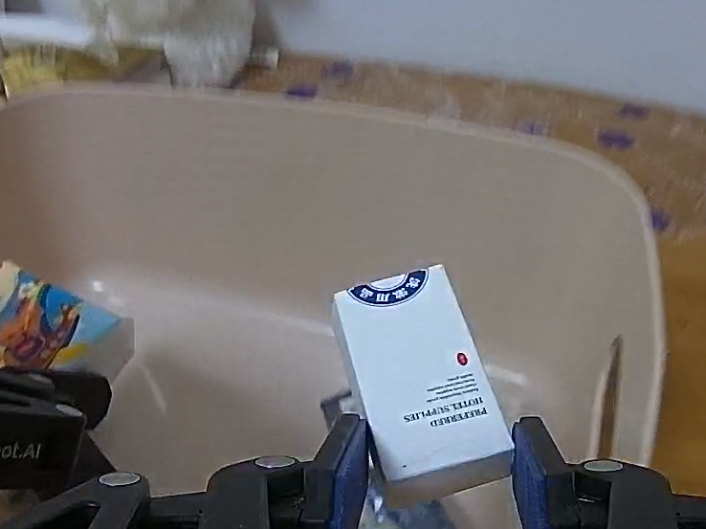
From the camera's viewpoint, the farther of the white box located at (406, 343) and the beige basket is the beige basket.
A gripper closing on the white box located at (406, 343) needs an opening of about 0.03 m.
